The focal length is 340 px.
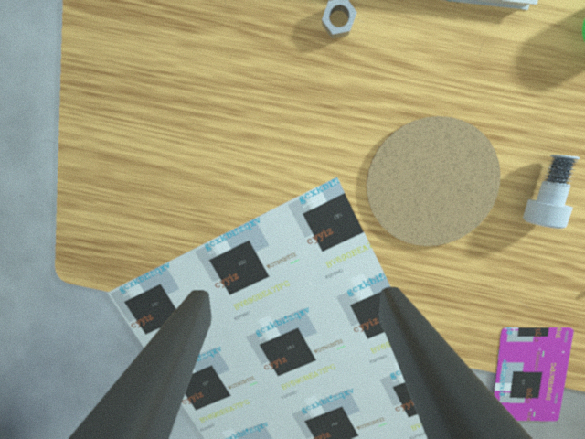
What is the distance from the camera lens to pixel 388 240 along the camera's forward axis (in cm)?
25.6

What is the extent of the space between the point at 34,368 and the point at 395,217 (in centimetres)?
34.2

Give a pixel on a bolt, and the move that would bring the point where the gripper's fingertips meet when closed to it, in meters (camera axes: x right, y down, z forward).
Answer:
(552, 196), offset (0.171, -0.047, 0.099)

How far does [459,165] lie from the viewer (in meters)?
0.236

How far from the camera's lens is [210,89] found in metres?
0.238

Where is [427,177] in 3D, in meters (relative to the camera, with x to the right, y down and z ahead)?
(0.096, -0.029, 0.239)

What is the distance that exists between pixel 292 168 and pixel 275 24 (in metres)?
0.097

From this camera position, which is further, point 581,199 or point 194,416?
point 194,416

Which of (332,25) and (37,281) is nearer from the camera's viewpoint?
(332,25)

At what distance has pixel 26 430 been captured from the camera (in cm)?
32.1

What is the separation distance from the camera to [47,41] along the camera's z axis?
24.0 centimetres

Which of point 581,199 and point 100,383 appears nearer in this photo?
point 581,199

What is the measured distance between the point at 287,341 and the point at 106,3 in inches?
11.08

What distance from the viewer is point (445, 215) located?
0.245 m

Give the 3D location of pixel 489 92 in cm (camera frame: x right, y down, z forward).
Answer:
(13.3, -8.6, 22.8)

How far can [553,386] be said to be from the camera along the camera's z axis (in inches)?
10.79

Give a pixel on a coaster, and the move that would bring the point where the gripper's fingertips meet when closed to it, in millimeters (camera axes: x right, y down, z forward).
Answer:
[433, 180], offset (99, -59, 116)

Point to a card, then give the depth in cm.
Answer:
(533, 371), 27.2 cm

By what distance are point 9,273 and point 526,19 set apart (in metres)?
0.430

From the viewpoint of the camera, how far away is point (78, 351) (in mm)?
298

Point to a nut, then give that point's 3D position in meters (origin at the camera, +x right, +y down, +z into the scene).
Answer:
(344, 8), at (0.033, -0.135, 0.217)
